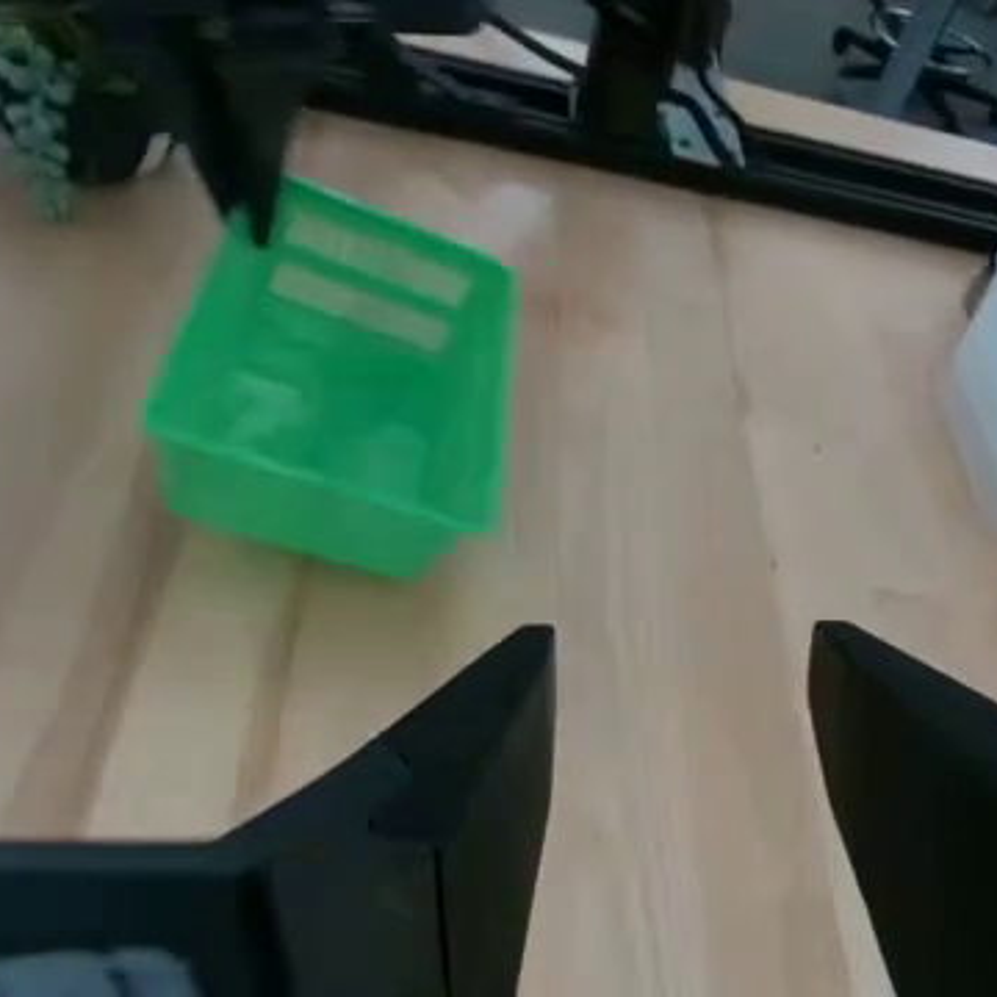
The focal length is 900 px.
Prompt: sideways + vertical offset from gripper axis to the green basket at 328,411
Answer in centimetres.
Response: left 12.2 cm; down 3.9 cm

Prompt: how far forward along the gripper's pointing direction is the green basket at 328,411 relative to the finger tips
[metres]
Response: 0.269 m

